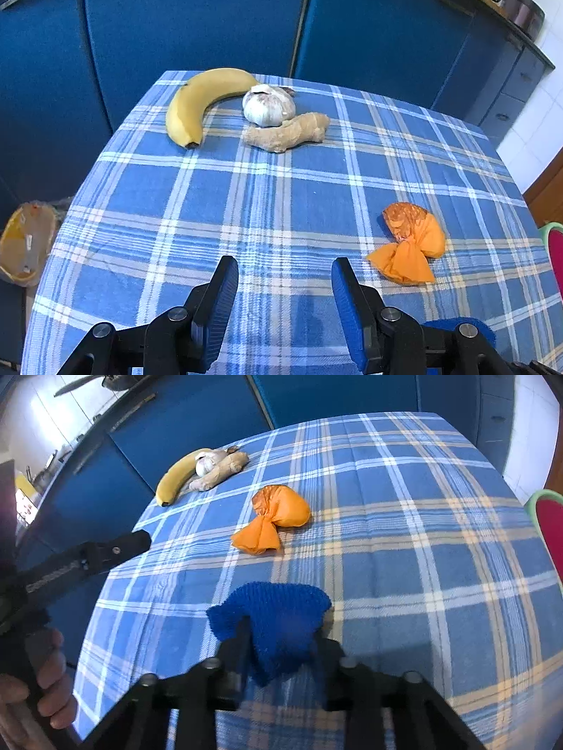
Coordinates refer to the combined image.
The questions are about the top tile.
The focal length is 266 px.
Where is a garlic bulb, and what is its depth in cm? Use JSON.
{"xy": [268, 106], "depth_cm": 25.4}
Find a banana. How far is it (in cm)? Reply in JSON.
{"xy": [203, 103], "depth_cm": 25.8}
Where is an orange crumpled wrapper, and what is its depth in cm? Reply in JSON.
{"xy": [411, 245], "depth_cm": 18.9}
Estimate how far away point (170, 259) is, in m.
0.169
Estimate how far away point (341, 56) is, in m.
0.489
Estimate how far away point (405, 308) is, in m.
0.171
